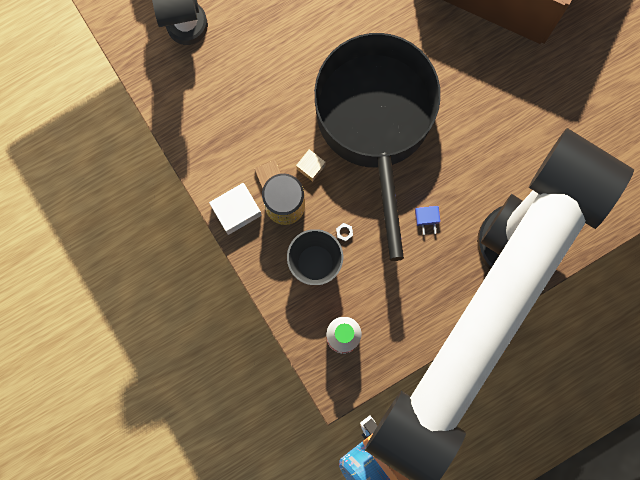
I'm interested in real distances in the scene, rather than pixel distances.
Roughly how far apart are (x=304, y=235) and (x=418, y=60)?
0.341 meters

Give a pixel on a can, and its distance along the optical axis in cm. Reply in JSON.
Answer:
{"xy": [283, 198], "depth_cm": 196.1}

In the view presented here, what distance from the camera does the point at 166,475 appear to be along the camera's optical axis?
262.3cm

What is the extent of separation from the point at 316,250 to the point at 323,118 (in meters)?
0.221

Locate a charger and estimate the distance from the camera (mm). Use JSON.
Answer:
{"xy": [427, 217], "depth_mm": 2057}

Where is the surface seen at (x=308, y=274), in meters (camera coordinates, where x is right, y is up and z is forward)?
(-0.019, -0.057, 2.065)

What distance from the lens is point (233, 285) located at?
2.670 metres

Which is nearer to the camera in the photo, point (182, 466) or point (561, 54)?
point (561, 54)

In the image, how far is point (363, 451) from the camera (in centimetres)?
187.2

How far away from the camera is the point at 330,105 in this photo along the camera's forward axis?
6.887ft

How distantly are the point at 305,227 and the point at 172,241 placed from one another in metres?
0.670

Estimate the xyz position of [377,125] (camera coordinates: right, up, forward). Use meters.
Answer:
(0.096, 0.190, 2.095)

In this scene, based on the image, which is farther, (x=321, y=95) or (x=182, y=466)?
(x=182, y=466)

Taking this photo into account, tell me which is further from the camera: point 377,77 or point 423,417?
point 377,77

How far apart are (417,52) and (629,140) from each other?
39.3 cm

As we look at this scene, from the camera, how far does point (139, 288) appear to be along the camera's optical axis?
2.670m

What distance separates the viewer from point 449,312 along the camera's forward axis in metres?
2.062

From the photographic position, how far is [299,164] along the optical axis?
2057 millimetres

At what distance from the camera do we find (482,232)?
2042 mm
